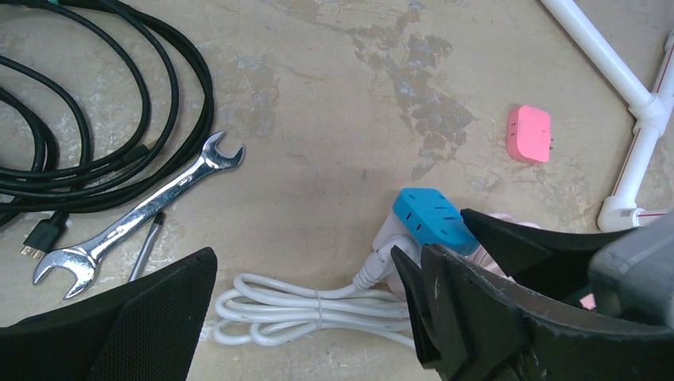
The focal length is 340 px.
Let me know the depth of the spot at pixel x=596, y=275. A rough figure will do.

~0.09 m

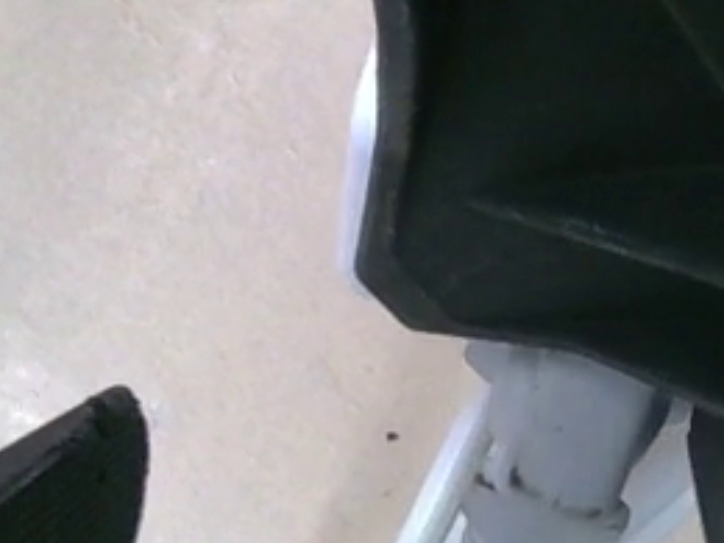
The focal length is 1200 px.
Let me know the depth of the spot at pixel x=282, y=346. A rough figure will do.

~0.31 m

